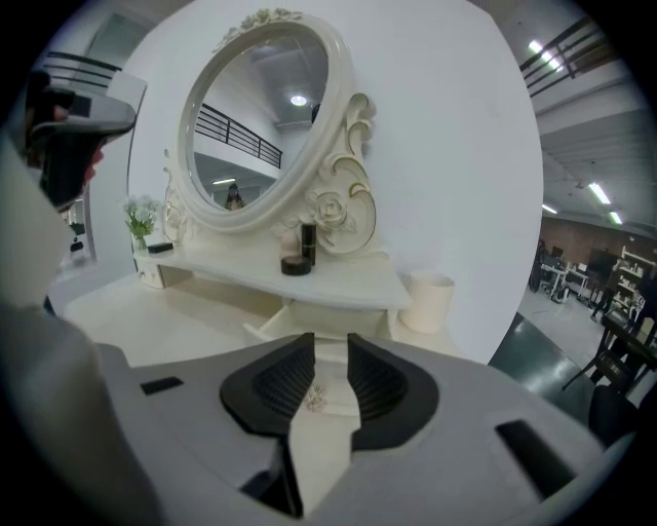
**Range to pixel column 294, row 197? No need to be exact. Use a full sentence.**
The distance from the camera to pixel column 294, row 197 is 29 cm.

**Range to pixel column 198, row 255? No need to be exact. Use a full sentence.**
The distance from the camera to pixel column 198, row 255 is 31 cm.

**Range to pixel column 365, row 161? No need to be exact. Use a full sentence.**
The distance from the camera to pixel column 365, row 161 is 25 cm.

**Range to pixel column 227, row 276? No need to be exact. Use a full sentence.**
The distance from the camera to pixel column 227, row 276 is 23 cm.

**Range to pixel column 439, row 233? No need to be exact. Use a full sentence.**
The distance from the camera to pixel column 439, row 233 is 28 cm.

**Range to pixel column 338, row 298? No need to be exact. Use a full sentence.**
The distance from the camera to pixel column 338, row 298 is 18 cm.

